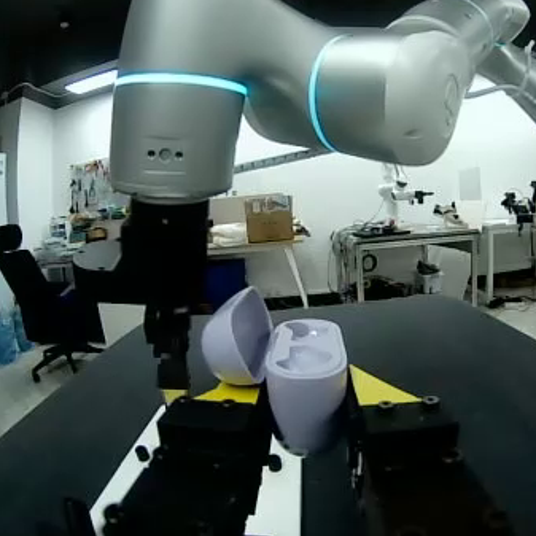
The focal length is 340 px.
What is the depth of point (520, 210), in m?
2.64
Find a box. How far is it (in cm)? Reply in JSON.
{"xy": [266, 212], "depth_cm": 248.6}
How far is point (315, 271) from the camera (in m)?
3.13
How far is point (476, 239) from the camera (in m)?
2.34
